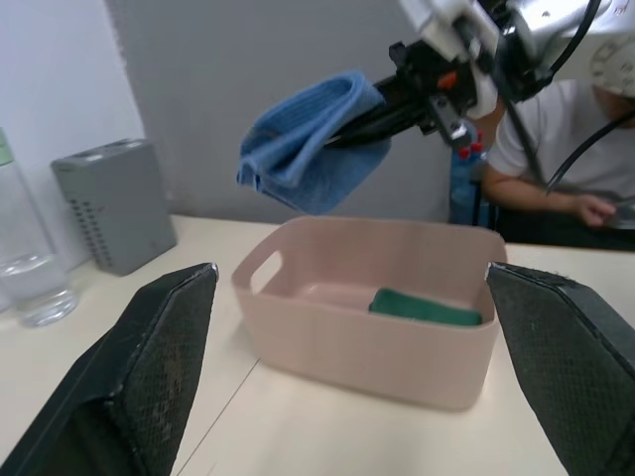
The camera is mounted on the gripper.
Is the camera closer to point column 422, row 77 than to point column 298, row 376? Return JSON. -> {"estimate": true}
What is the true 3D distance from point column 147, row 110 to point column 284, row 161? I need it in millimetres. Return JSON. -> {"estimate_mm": 594}
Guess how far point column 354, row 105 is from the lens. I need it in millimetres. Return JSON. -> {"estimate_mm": 245}
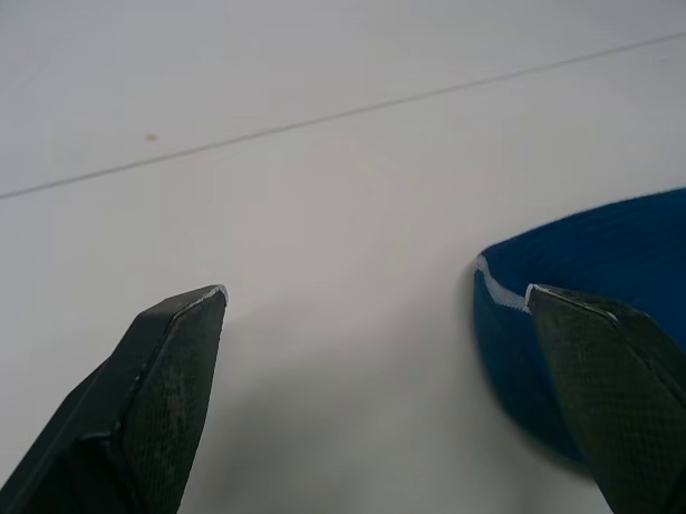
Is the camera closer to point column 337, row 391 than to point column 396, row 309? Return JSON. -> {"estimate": true}
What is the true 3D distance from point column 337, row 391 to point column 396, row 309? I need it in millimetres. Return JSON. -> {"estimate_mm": 38}
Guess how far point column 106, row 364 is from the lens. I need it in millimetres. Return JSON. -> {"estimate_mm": 64}
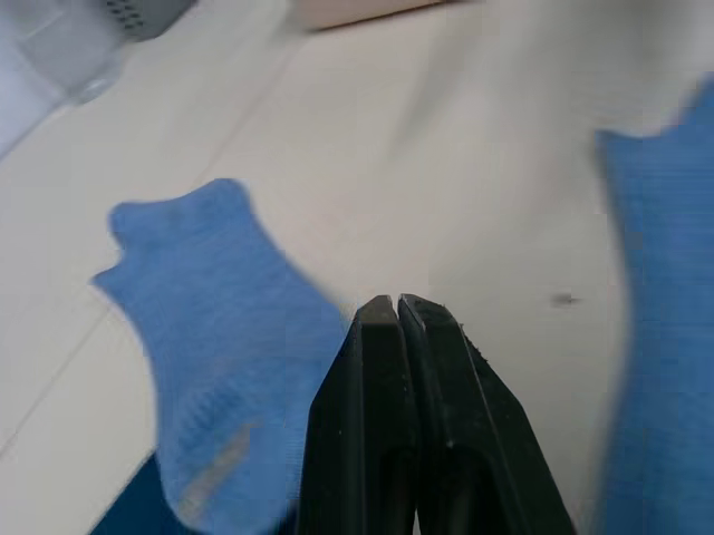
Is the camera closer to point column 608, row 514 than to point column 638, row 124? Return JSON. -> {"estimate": true}
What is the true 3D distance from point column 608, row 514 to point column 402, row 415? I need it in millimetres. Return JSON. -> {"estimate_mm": 82}
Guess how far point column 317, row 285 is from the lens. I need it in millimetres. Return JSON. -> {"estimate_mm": 202}
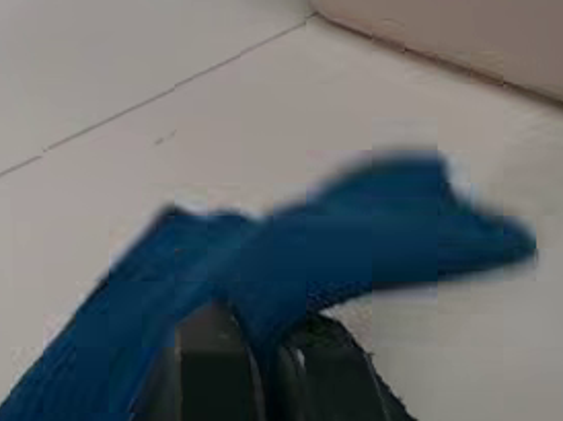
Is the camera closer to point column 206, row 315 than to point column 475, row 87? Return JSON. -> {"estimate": true}
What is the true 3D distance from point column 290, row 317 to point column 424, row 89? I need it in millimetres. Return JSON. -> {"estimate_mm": 258}
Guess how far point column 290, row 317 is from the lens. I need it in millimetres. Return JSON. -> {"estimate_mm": 84}
